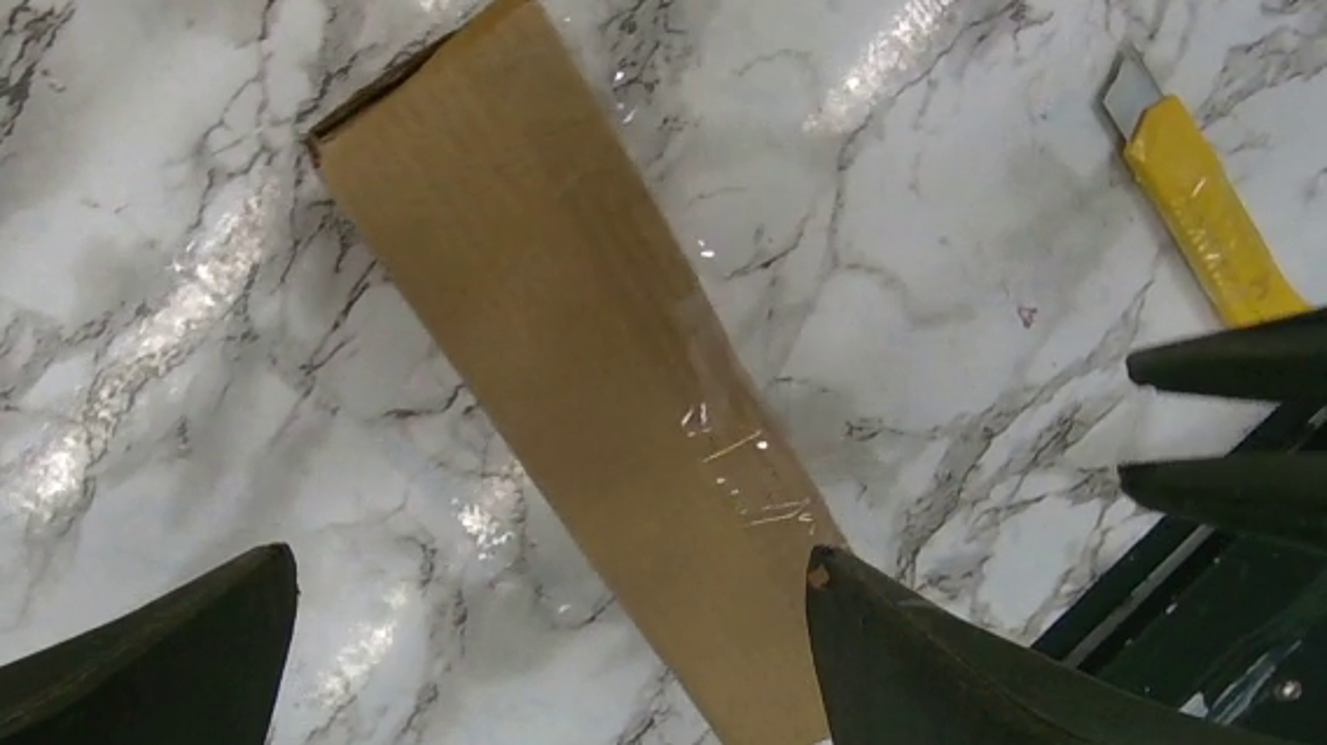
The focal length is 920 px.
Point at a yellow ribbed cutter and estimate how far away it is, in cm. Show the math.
Location: (1173, 162)
Edges: (1159, 213), (1225, 173)
Apparent size = √((1225 - 1159)² + (213 - 173)²) = 77 px
True size ≈ 2.4 cm
Distance = focal length · true size / apparent size = 920 · 2.4 / 77 = 28.7 cm
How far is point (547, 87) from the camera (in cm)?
16.1
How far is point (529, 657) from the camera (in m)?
0.31
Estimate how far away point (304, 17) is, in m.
0.24
